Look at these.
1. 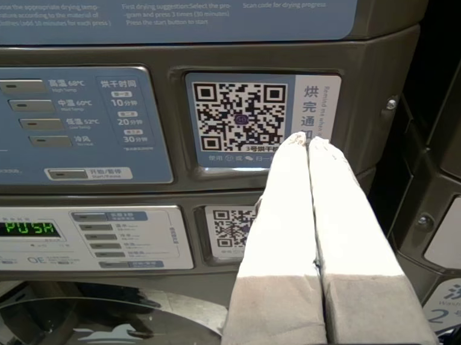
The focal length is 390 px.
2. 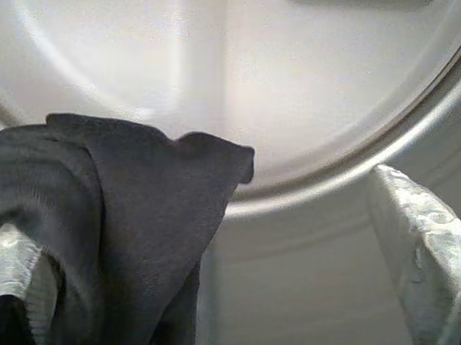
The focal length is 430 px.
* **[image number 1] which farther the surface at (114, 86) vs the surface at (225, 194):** the surface at (225, 194)
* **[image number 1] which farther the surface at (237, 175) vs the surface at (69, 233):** the surface at (69, 233)
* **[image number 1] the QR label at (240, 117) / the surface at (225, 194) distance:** 8.0 cm
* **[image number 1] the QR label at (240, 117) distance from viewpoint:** 27.1 cm
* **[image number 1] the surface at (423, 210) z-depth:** 36.7 cm
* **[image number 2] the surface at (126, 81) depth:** 54.2 cm
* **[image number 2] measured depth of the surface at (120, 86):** 54.4 cm
